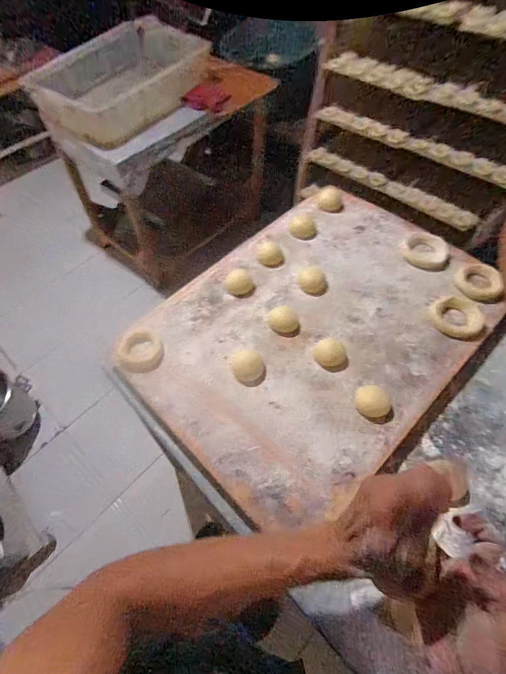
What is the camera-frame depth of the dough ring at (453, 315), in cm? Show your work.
Opposite edges: (429, 318), (485, 318)
Physical span parallel to the image plane ≈ 9.1 cm
Apparent span = 485 - 429 = 56 px
Focal length ≈ 330 px
Depth = focal length * physical span / apparent span = 330 * 9.1 / 56 = 53.6 cm
